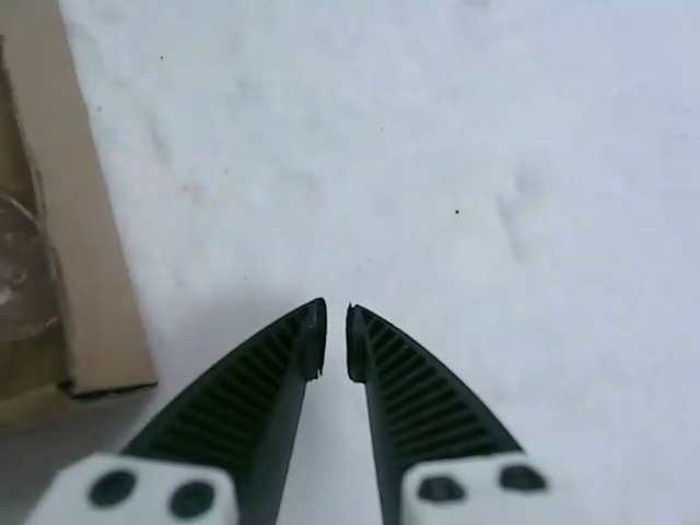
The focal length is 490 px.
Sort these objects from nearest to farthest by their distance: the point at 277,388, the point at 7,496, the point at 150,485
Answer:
the point at 150,485 < the point at 277,388 < the point at 7,496

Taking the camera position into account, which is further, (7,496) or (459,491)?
(7,496)

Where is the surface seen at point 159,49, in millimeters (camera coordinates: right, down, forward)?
(-74, -78, 182)

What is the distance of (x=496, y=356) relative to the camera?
0.166 meters

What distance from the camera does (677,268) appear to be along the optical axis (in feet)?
0.578

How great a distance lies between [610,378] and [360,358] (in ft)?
0.315

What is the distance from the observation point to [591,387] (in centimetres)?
16.5

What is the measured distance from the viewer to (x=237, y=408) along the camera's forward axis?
0.097m

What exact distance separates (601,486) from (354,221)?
0.385 ft

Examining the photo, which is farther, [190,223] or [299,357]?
[190,223]

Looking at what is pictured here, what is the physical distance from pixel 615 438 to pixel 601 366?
2.3 centimetres

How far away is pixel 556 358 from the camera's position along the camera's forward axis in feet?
0.548

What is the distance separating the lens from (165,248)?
173mm

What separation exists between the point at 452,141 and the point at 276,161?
0.213ft

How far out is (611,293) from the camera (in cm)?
17.3

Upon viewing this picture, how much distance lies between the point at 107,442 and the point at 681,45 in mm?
261

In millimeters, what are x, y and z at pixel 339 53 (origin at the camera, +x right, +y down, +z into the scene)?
(-8, -79, 187)

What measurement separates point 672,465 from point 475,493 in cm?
12.5

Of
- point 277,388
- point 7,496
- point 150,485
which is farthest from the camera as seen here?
point 7,496

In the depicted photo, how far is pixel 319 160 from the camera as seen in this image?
0.581ft

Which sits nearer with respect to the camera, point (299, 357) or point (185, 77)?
point (299, 357)

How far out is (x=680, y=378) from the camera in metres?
0.167

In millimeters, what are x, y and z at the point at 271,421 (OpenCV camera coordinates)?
(-17, 31, 97)
